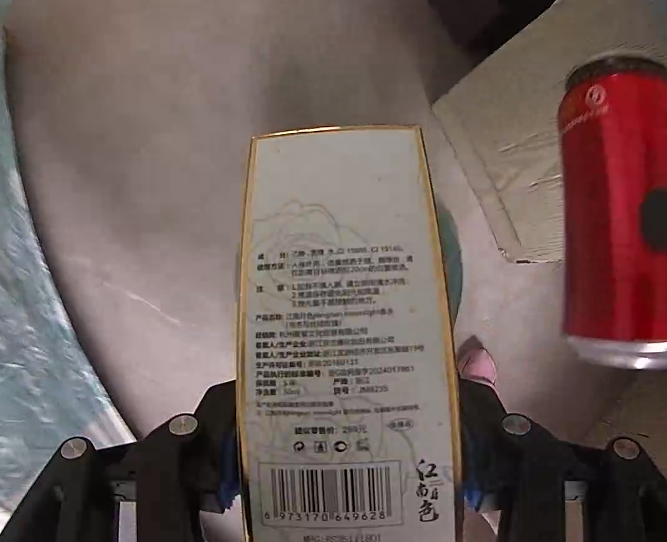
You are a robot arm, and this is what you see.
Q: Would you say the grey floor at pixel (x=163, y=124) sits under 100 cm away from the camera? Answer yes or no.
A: yes
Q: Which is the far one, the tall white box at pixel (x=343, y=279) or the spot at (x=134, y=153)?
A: The more distant is the spot at (x=134, y=153).
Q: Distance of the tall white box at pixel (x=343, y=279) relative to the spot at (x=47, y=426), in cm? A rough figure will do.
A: Best guess: 43 cm.
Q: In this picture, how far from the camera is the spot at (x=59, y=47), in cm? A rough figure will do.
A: 53 cm or so.
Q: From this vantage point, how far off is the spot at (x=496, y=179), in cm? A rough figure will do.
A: It's 64 cm away.
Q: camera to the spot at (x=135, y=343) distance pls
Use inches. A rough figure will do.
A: Estimated at 23 in.
